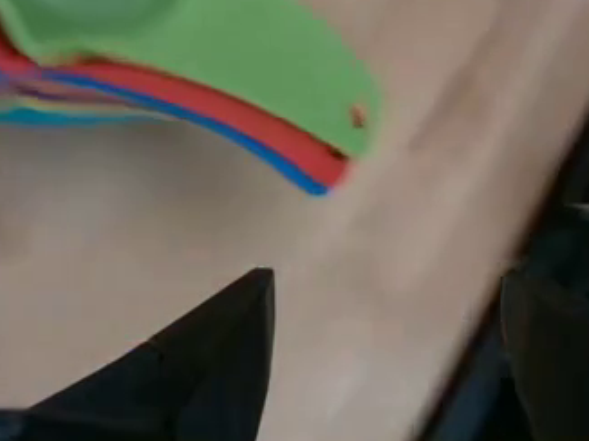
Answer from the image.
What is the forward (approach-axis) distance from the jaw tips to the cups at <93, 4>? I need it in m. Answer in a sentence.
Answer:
Ignoring sideways offset, the cups at <93, 4> are ahead of the fingertips along the tool axis by 0.061 m.
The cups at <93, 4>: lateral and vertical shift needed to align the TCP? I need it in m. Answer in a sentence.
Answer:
In the plane at right angles to the fingers, the tool must move to align with the cups at <93, 4> by 0.072 m left and 0.049 m up.
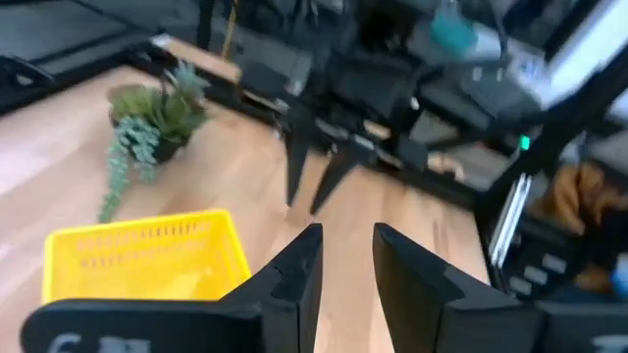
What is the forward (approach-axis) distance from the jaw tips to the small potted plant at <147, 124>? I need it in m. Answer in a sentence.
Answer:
Ignoring sideways offset, the small potted plant at <147, 124> is ahead of the fingertips along the tool axis by 0.293 m.
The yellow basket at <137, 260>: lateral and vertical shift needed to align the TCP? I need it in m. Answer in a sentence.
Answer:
In the plane at right angles to the fingers, the tool must move to align with the yellow basket at <137, 260> by 0.197 m left and 0.135 m down.
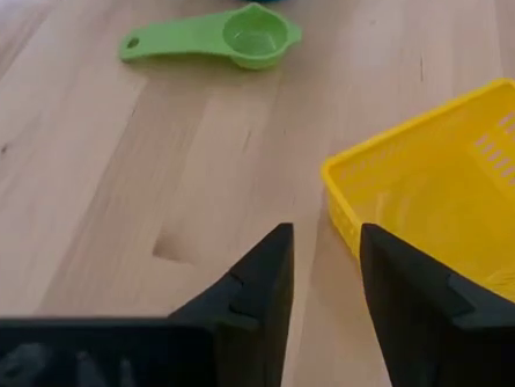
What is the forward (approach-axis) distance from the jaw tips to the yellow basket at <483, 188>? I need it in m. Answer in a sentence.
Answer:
Ignoring sideways offset, the yellow basket is ahead of the fingertips along the tool axis by 0.147 m.
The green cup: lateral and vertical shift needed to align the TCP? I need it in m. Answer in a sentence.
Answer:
In the plane at right angles to the fingers, the tool must move to align with the green cup by 0.065 m left and 0.058 m up.
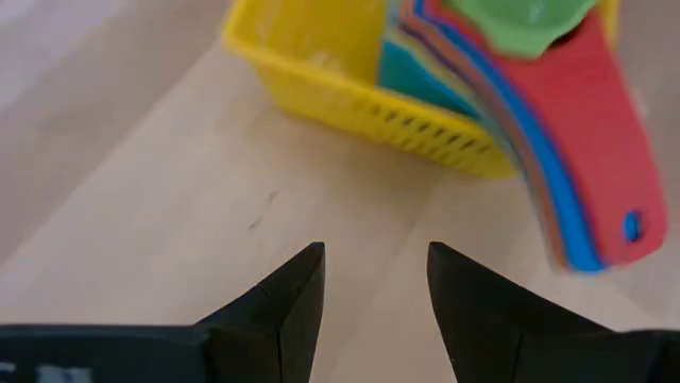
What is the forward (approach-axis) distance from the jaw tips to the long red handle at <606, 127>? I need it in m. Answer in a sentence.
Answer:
Ignoring sideways offset, the long red handle at <606, 127> is ahead of the fingertips along the tool axis by 0.030 m.
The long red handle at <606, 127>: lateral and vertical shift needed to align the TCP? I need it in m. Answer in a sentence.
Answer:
In the plane at right angles to the fingers, the tool must move to align with the long red handle at <606, 127> by 0.086 m right and 0.036 m up.
